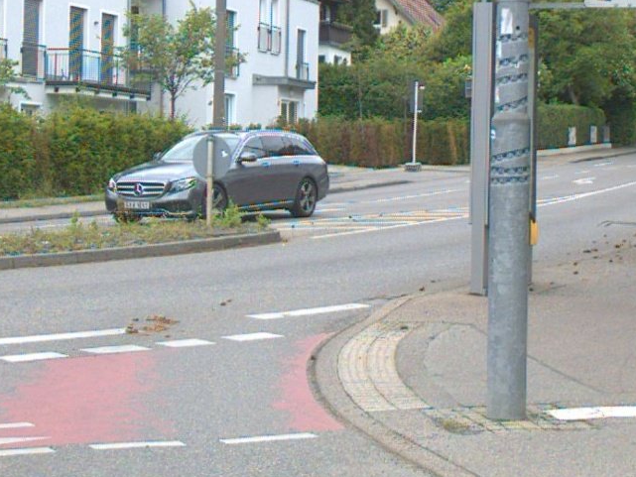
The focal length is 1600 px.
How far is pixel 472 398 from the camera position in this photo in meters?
9.57

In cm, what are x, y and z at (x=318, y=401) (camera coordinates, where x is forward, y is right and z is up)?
(978, 0, -93)

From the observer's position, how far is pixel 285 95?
63131mm

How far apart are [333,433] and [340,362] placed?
2737 mm

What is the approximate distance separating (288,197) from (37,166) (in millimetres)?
9442

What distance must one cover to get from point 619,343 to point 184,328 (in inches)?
134

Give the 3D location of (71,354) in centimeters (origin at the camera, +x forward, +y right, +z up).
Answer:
(1110, -171, -77)

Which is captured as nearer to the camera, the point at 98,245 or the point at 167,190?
the point at 98,245

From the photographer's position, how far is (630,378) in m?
10.4

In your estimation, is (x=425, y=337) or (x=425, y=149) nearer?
(x=425, y=337)

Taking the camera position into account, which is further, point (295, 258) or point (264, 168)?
point (264, 168)

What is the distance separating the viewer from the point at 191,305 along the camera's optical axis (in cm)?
1425

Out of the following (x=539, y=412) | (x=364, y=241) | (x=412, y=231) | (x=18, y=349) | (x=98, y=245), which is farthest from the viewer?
(x=412, y=231)

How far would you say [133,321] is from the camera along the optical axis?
13.1 metres

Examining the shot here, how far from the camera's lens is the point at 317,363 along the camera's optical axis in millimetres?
11238

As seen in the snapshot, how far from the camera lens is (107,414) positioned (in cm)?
889

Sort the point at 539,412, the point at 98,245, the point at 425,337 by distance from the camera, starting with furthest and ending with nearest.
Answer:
the point at 98,245 > the point at 425,337 > the point at 539,412

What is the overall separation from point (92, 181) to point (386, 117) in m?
33.0

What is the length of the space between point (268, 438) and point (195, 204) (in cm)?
1686

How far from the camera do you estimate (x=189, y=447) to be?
26.4 feet

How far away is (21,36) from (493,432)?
39.8m

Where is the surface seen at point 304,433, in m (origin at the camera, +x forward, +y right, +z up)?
(8.69, -0.08, -1.00)

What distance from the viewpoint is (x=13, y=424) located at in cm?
846
